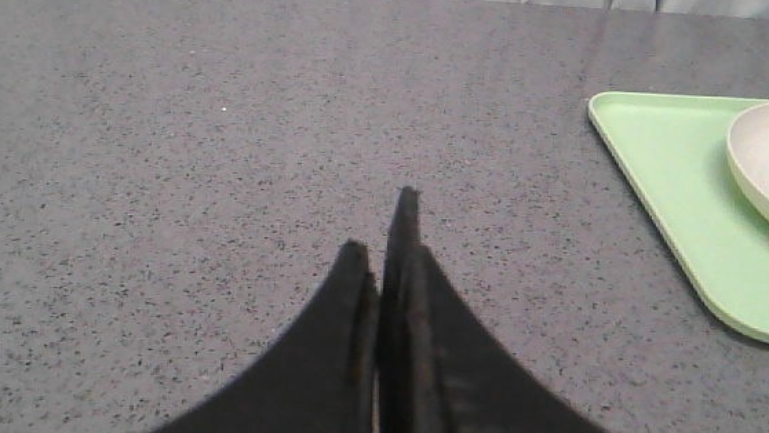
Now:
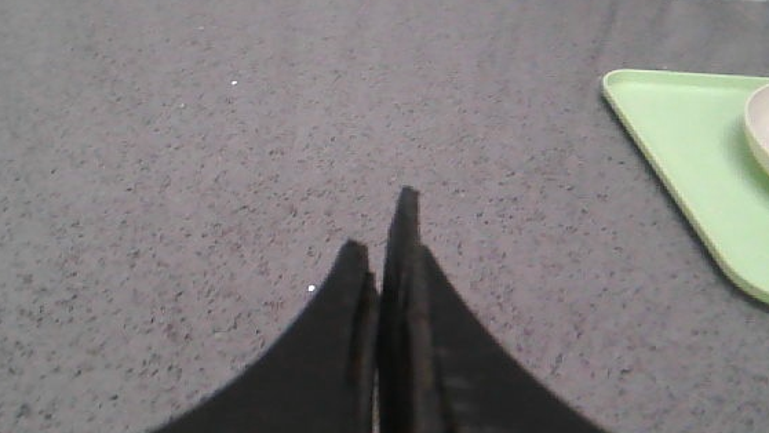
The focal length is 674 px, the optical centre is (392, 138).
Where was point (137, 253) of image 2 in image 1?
[125, 291]
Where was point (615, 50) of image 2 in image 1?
[602, 70]
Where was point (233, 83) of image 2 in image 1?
[223, 110]
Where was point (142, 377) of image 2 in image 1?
[130, 422]
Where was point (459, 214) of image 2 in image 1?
[445, 245]
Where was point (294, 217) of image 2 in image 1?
[282, 250]
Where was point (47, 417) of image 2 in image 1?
out of view
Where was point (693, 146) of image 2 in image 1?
[677, 172]
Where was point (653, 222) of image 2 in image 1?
[636, 252]
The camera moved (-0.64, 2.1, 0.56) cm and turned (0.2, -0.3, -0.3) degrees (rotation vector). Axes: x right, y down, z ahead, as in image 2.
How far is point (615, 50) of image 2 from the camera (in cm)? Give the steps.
In image 1: (602, 70)
Lens distortion: small
With the camera's turn undone = (602, 70) rotated by (-0.2, 0.3, 0.3) degrees = (606, 73)
Parallax in y = 73 - 50 = 23 px
Pixels from centre = 73 - 138 = -65 px
Depth = (focal length × move down - pixels from centre × move ahead) / parallax = (674 × 2.1 - (-65) × 0.56) / 23 = (1415.4 - (-36.4)) / 23 = 1451.8 / 23 = 63.1 cm
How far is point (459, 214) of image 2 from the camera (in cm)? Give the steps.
In image 1: (445, 245)
Lens distortion: small
With the camera's turn undone = (445, 245) rotated by (-0.2, 0.3, 0.3) degrees = (448, 248)
Parallax in y = 248 - 214 = 34 px
Pixels from centre = 248 - 138 = 110 px
Depth = (focal length × move down - pixels from centre × move ahead) / parallax = (674 × 2.1 - 110 × 0.56) / 34 = (1415.4 - 61.6) / 34 = 1353.8 / 34 = 39.8 cm
